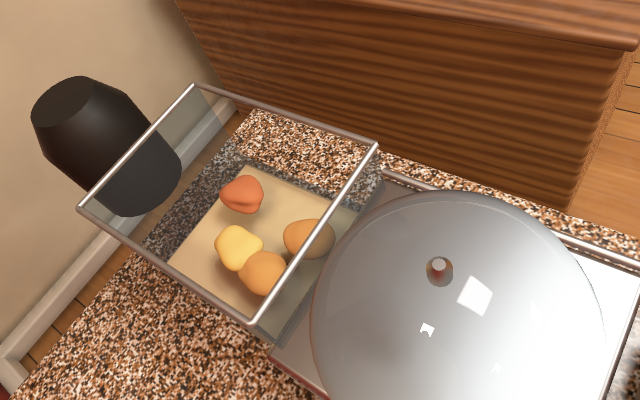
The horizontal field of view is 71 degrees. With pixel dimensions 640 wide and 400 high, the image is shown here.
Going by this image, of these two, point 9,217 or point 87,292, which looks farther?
point 87,292

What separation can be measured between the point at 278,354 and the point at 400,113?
1.135m

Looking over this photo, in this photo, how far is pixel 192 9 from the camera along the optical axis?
5.712 ft

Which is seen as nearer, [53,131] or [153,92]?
[53,131]

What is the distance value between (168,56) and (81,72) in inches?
16.07

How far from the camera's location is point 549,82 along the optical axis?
108.6cm

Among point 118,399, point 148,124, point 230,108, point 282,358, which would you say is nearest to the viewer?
point 282,358

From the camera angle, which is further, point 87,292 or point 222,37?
point 87,292

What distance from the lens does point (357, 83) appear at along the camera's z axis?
1.523 m

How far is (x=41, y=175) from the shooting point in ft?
5.811

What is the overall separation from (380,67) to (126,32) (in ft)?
3.677

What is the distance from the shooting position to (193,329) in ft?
2.399

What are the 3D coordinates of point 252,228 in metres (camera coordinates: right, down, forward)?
(-0.121, 0.051, 0.801)

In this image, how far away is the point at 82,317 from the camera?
0.802 metres

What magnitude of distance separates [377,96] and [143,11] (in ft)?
3.576

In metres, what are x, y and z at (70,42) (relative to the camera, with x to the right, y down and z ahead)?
(-0.939, -0.593, 1.684)

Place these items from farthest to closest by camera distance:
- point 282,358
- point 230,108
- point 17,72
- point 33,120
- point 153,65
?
point 230,108 > point 153,65 > point 17,72 > point 33,120 > point 282,358

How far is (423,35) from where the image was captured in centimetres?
119.1

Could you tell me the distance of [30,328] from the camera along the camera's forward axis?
1.891 metres

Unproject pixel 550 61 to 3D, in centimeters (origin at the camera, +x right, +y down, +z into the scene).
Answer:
(53.5, -32.2, 103.9)

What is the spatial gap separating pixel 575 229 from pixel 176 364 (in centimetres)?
64.1

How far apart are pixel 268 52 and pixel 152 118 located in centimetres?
73.9

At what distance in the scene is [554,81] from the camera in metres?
1.076
